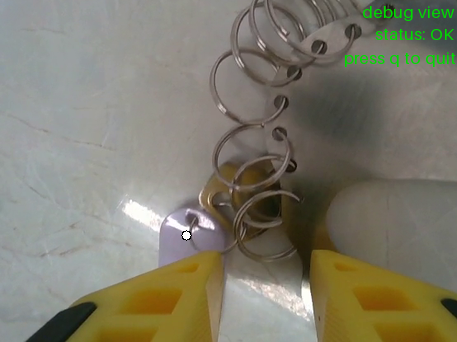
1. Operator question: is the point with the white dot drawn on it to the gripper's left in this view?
yes
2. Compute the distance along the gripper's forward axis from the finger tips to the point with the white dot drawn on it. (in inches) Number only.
0.6
